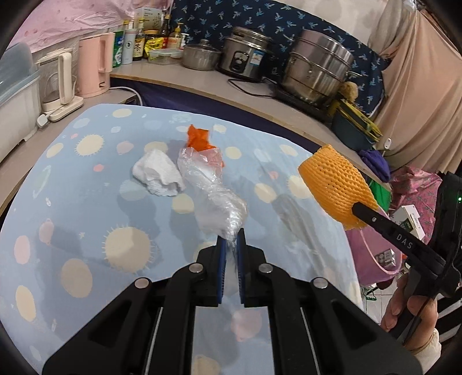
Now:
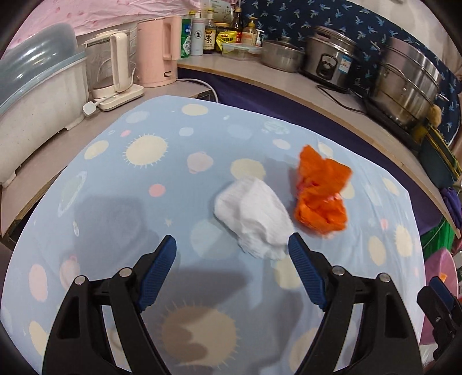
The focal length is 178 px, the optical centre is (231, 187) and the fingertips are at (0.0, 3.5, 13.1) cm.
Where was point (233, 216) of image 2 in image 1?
[143, 173]
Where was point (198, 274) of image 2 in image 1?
[124, 209]
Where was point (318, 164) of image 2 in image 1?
[194, 134]
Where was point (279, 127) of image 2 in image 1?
[183, 117]
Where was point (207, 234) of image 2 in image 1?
[129, 187]
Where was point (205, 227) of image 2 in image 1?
[128, 183]
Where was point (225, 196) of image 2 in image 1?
[138, 163]
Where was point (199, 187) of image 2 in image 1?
[124, 162]
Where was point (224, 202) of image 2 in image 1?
[138, 166]
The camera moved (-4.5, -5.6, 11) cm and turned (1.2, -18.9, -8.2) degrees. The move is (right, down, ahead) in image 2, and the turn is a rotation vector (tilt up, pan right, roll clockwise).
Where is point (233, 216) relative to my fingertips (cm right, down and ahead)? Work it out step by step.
In image 1: (143, 173)
Lens distortion: too large to triangulate
Depth ~ 16.5 cm
Right of the camera = (x - centre x) * depth / focal length = (233 - 231) * 16.5 / 178 = 0.2 cm
Down from the camera = (y - centre y) * depth / focal length = (216 - 187) * 16.5 / 178 = 2.7 cm
Offset = (right, down, depth) - fingertips = (0.2, 2.7, 16.5) - (0.0, 3.5, 13.1) = (0.2, -0.8, 3.4) cm
Between the fingers? no
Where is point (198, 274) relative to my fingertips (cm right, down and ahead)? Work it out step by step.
In image 1: (124, 209)
Lens distortion: too large to triangulate
Depth ~ 14.0 cm
Right of the camera ~ -2.9 cm
Down from the camera ~ 7.6 cm
Offset = (right, down, depth) - fingertips = (-2.9, 7.6, 14.0) - (0.0, 3.5, 13.1) = (-2.9, 4.1, 0.9) cm
Between the fingers? no
